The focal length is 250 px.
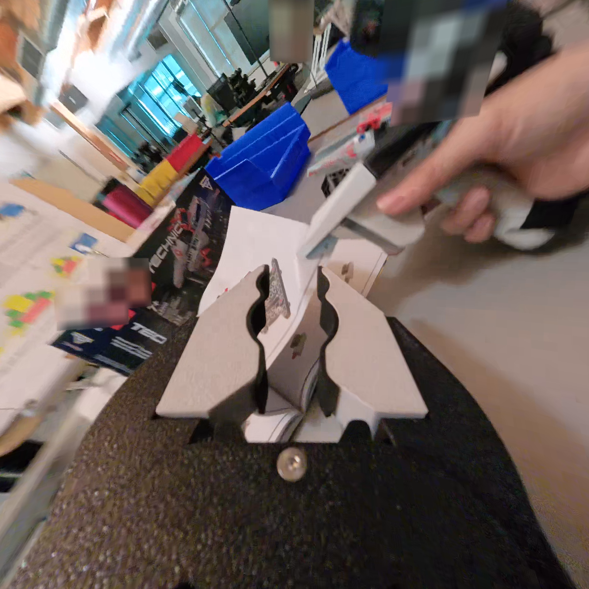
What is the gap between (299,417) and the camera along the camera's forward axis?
20.2cm

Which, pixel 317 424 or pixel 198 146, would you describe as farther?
pixel 198 146

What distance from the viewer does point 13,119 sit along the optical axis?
4.73 m

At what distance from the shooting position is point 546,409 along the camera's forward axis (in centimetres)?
13.0

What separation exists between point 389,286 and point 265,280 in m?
0.15

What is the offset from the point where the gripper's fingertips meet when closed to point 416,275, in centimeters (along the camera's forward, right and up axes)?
(6.9, 10.9, 0.3)

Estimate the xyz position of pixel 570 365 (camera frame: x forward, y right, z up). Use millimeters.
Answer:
(134, 150, -39)

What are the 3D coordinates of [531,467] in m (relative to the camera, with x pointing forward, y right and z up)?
(0.122, 0.117, -0.085)

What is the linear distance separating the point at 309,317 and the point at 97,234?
0.37 m

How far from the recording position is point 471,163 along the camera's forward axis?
0.14 metres

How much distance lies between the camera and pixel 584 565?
100 mm

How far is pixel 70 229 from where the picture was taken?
0.37 m

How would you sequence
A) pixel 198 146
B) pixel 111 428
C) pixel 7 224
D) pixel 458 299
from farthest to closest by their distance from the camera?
1. pixel 198 146
2. pixel 7 224
3. pixel 458 299
4. pixel 111 428

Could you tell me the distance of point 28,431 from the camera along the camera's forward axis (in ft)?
0.96

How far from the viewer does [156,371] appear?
74mm

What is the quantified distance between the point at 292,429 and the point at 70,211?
0.45m

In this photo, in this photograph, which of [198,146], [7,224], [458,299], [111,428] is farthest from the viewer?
[198,146]

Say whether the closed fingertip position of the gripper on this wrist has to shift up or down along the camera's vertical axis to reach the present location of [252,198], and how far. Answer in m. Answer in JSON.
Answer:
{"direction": "up", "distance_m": 0.184}

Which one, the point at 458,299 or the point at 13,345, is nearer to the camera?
the point at 458,299

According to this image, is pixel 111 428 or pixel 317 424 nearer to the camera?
pixel 111 428

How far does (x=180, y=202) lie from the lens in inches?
13.94

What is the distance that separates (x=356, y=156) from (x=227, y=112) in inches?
180.05

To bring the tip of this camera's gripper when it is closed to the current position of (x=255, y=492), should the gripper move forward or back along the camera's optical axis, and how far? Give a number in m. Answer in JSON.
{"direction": "back", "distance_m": 0.107}

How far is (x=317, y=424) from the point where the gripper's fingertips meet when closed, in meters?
0.12

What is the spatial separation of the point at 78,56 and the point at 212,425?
8.02 m

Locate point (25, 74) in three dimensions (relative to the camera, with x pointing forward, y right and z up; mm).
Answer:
(4057, -4419, 3608)

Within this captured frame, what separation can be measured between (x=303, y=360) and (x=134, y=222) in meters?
0.50
